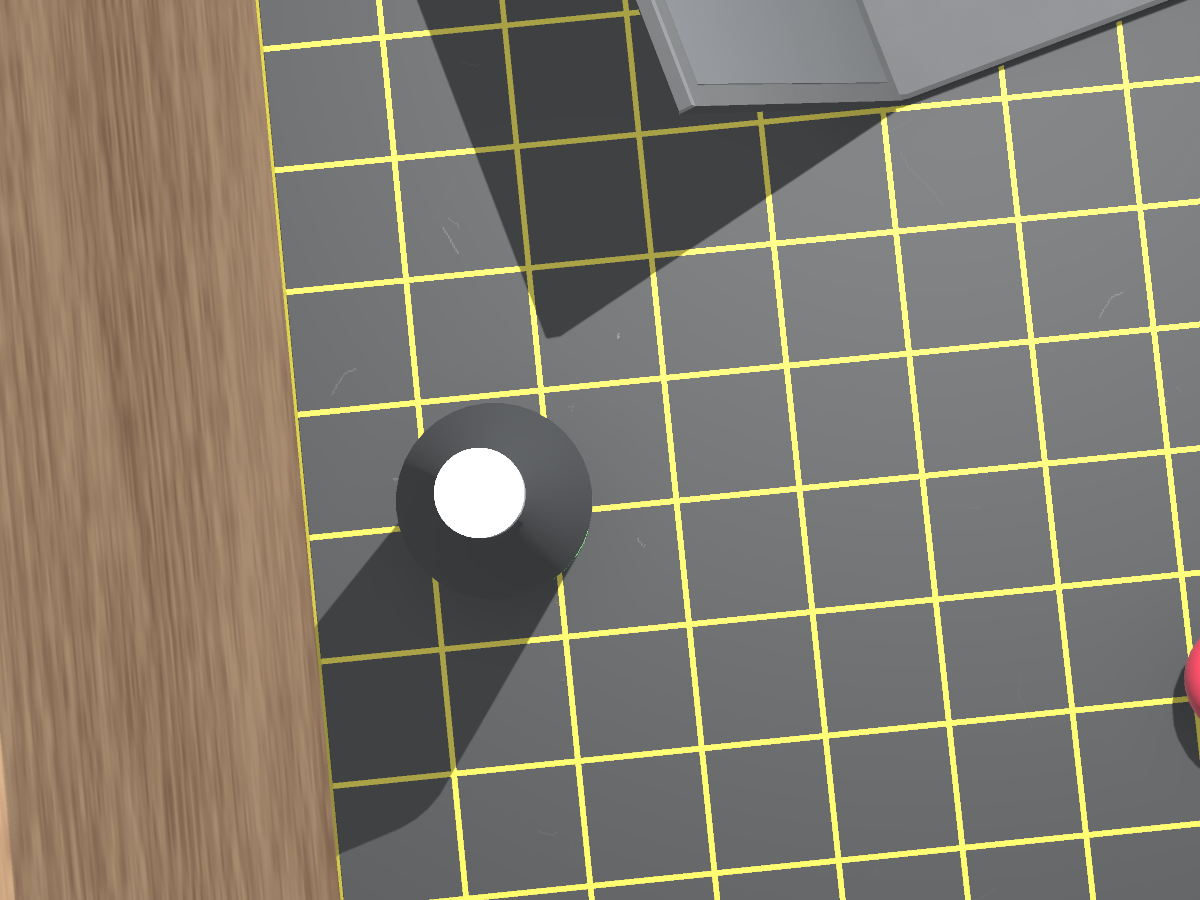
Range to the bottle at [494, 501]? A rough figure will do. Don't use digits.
Seventy-one centimetres
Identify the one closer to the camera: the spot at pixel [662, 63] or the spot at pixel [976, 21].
The spot at pixel [662, 63]
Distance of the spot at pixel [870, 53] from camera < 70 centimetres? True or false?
False
